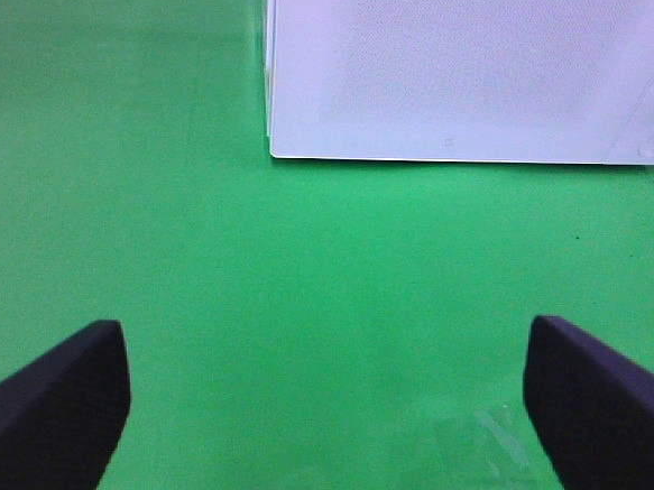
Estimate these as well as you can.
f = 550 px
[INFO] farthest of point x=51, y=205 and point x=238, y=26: point x=238, y=26
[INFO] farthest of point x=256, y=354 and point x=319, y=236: point x=319, y=236
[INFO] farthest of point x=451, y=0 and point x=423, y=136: point x=423, y=136
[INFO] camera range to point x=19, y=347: 40.2 cm
